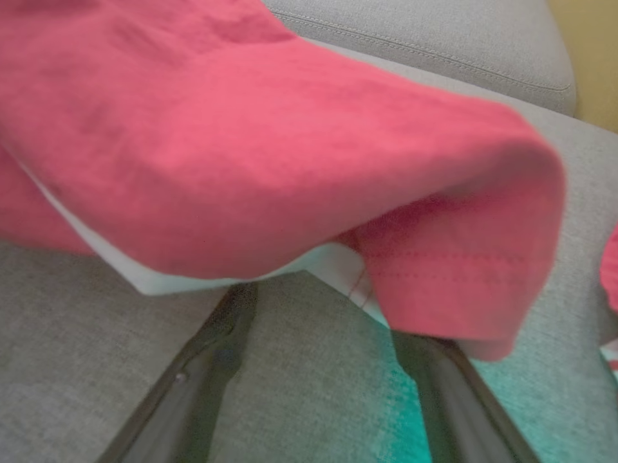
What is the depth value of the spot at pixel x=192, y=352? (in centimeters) 7.2
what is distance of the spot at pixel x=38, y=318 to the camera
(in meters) 0.094
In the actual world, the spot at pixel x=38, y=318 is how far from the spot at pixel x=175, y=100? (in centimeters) 7.9
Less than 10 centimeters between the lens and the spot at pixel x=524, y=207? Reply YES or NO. YES
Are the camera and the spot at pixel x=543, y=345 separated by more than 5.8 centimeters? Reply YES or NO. YES
